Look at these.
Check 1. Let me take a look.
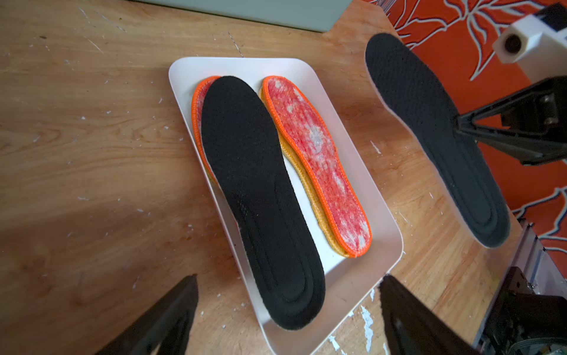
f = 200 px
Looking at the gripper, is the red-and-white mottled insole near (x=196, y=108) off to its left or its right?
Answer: Left
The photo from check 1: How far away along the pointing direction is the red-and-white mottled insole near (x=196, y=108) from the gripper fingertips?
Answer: 13.9 centimeters
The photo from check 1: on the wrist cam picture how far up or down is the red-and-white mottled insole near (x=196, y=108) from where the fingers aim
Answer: Up: 5.2 centimeters
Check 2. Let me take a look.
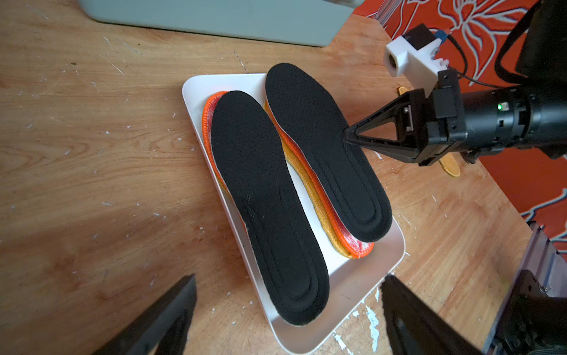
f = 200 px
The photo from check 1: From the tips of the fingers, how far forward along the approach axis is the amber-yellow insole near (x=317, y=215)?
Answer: 12.6 centimeters
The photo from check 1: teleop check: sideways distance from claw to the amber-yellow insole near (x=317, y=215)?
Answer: Right: 3.7 centimeters
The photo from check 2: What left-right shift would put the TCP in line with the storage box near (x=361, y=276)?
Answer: Right: 8.5 centimeters
